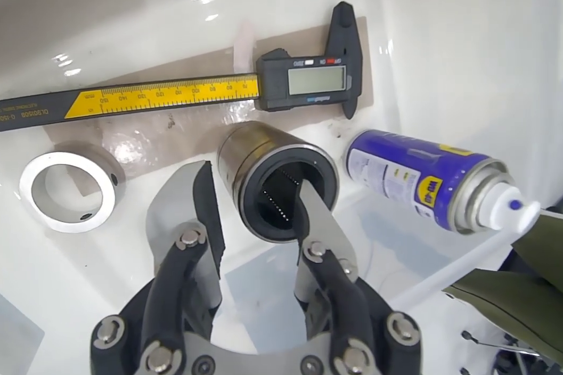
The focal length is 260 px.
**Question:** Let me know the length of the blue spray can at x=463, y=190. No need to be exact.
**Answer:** 11 cm

